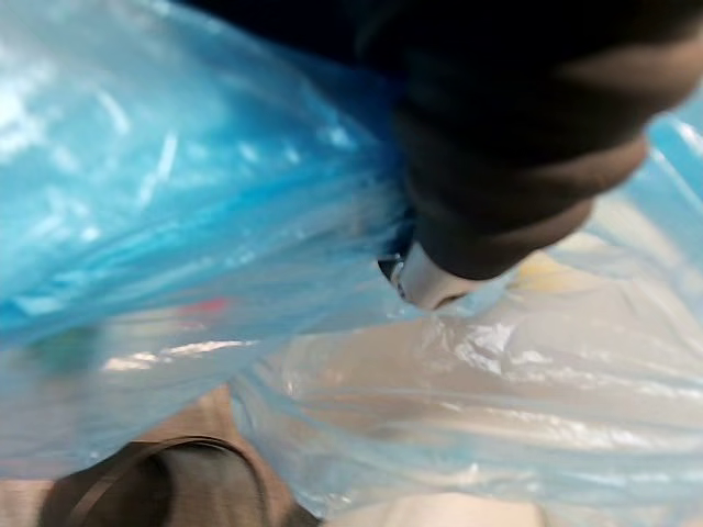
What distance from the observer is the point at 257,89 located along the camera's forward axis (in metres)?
0.069

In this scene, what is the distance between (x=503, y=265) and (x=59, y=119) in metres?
0.099

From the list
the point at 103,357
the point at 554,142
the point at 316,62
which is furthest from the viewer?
the point at 103,357

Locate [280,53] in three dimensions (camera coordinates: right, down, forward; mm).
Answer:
(-16, -43, 65)

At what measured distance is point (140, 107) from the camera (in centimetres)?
6.9

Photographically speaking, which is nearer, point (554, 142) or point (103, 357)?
point (554, 142)

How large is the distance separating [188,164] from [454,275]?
0.223ft

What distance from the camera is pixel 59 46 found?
62 millimetres

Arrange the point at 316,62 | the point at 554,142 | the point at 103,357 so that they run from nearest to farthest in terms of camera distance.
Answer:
the point at 554,142 → the point at 316,62 → the point at 103,357

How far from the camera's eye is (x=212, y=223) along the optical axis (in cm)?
7.8

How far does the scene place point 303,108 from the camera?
71 millimetres

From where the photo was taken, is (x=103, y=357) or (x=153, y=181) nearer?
(x=153, y=181)

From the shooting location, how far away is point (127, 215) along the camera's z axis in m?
0.075

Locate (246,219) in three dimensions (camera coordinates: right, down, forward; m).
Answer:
(-0.027, -0.013, 0.079)

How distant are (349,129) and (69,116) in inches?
2.26

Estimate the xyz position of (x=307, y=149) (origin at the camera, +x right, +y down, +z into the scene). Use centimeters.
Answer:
(-1.2, -2.8, 7.4)

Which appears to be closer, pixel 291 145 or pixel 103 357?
pixel 291 145

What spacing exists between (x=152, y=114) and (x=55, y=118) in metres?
0.018

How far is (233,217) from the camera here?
0.078 m

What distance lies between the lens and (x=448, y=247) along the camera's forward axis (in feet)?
0.238

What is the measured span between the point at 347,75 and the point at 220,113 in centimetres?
2.8

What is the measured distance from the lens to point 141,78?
2.60 inches

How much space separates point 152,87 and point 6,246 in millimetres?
44
